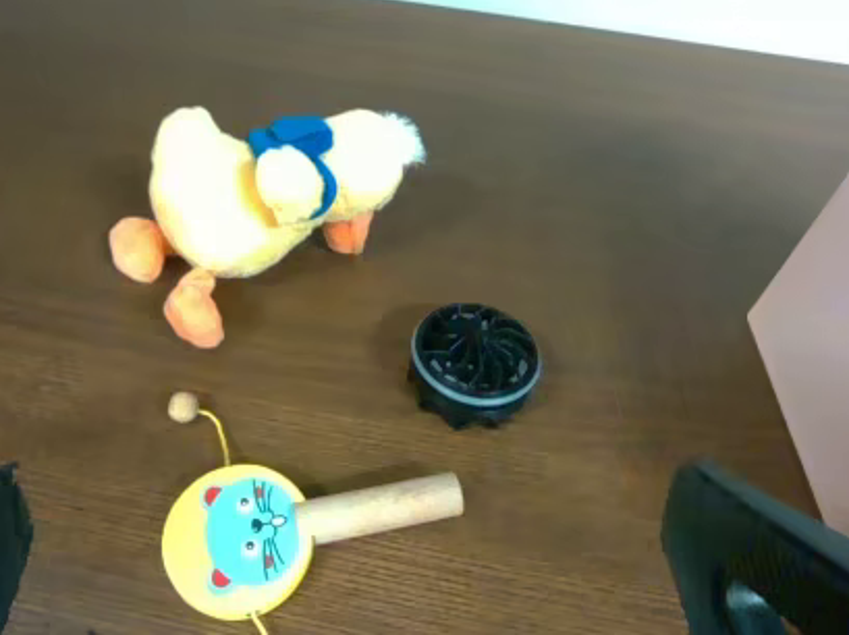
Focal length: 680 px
Please say whether the black wheel toy is narrow enough for gripper fingers that open to 100 mm.
[A] Yes
[B] No
[A]
Which direction, right or left, would a robot push the black wheel toy to get it to the yellow plush duck?
[A] right
[B] left
[B]
If the rattle stays put, which way does the black wheel toy go to reach it, right or left?
[A] right
[B] left
[B]
Relative to the photo, should the black wheel toy be pushed down or up so it arrives at the rattle?
[A] up
[B] down
[B]
Direction in the image for moving the black wheel toy to the yellow plush duck? Choose up or down.
[A] up
[B] down
[A]
